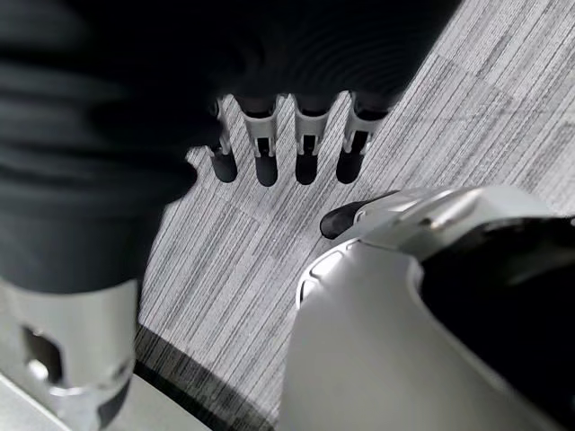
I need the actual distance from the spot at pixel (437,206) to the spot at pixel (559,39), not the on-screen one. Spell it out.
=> Twenty-four inches.
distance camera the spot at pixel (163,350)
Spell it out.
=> Twenty-six inches.
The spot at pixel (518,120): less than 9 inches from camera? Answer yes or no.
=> No.
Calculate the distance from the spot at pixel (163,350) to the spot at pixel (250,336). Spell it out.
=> Eight inches.
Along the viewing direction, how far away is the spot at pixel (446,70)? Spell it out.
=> Twenty-one inches.
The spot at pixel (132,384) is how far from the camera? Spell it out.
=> Twenty-three inches.
